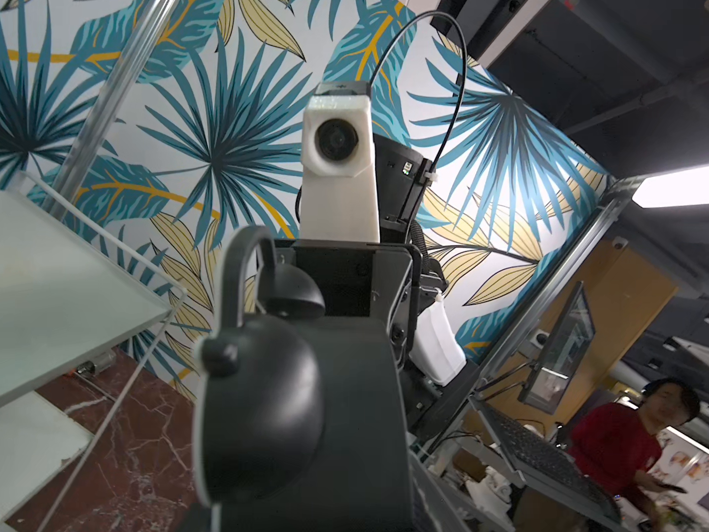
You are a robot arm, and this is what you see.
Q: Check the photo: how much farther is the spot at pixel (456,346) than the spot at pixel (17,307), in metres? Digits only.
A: 0.261
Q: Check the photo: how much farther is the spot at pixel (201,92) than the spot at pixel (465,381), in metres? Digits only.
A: 0.233
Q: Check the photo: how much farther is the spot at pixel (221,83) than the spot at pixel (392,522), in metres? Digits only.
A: 0.650
